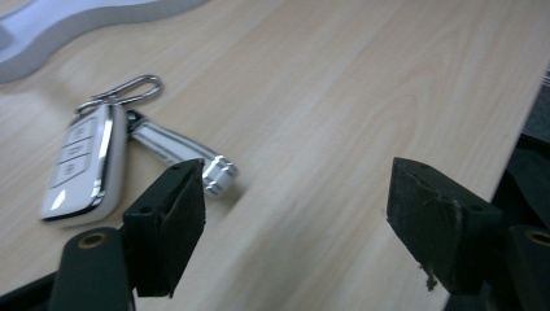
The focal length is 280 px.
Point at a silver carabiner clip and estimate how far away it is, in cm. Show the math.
Position in the image: (109, 97)
Edge pixels: (76, 110), (161, 82)
Apparent size = √((161 − 76)² + (110 − 82)²) = 89 px
Actual size ≈ 5.8 cm
Distance = focal length × actual size ÷ apparent size = 280 × 5.8 ÷ 89 = 18.2 cm
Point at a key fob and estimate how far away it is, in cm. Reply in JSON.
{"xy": [83, 193], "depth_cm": 13.6}
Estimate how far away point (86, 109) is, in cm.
18.6
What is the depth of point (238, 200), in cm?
15.3
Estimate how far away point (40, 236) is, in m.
0.15
